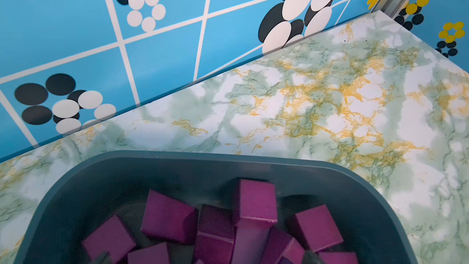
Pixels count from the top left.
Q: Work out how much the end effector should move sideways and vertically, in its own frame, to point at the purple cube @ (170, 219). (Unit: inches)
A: Go 1.0 inches to the left and 1.8 inches down.
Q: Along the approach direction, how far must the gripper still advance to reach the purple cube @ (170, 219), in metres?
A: That'd be 0.066 metres.
